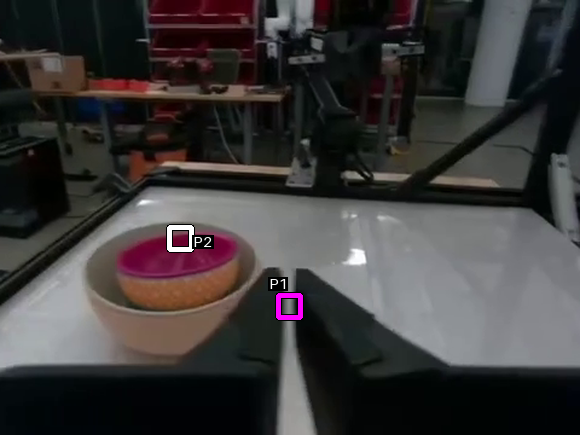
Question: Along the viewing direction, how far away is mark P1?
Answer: Approximately 416 mm

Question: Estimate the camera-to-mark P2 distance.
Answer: Approximately 423 mm

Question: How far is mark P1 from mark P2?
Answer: Approximately 139 mm

